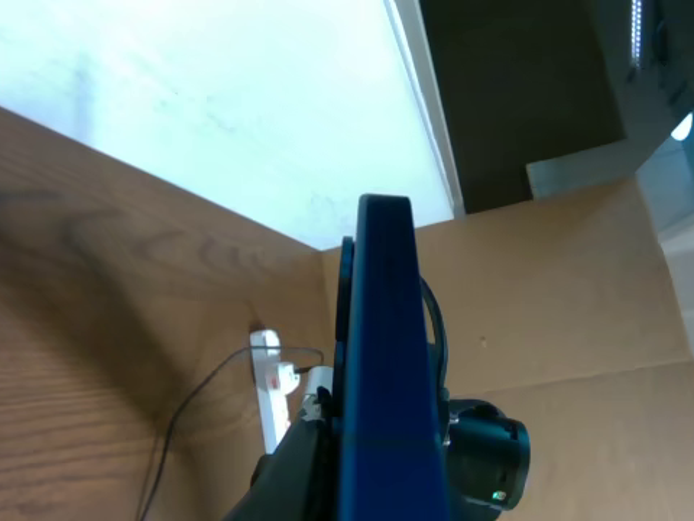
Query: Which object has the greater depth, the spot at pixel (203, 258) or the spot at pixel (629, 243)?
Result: the spot at pixel (629, 243)
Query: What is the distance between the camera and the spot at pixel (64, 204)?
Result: roughly 47.9 centimeters
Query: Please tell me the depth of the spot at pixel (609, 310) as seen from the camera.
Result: roughly 98.7 centimeters
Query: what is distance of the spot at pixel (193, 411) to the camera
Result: roughly 60.2 centimeters
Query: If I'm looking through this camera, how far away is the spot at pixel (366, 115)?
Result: roughly 57.0 centimeters
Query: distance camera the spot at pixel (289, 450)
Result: roughly 7.3 centimeters
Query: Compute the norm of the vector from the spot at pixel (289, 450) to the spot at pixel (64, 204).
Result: roughly 49.8 centimeters
